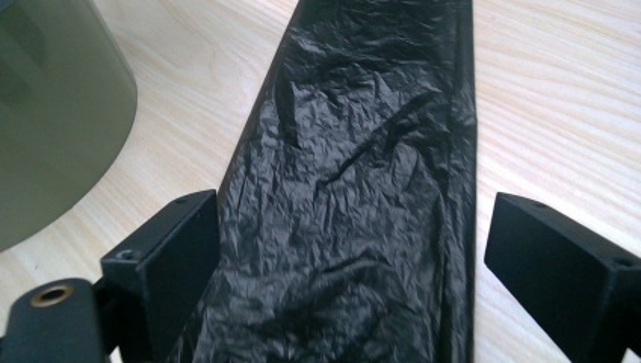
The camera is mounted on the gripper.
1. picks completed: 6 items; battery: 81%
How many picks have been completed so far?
6 items
2. What's the range from the camera to point (563, 109)? No need to be exact.
7 in
3. Estimate the camera's range to the crinkled strip at (362, 182). No need to be exact.
6 in
4. Estimate, in the real 3D scene, the distance from point (253, 31) to point (563, 109). No need to be exact.
8 in
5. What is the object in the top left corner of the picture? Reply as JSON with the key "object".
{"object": "olive-green item with a rounded edge, only partly in view"}
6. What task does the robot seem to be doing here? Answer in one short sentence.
The gripper seems to be getting ready to grasp or handle the black plastic lying on the table.
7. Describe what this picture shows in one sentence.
A gripper's two dark jaws are open on either side of a wrinkled, shiny black plastic strip on a light wood-grain surface, with part of a rounded olive-green object at the upper left.
8. How far does the camera sit from point (504, 52)? No need to be exact.
8 in
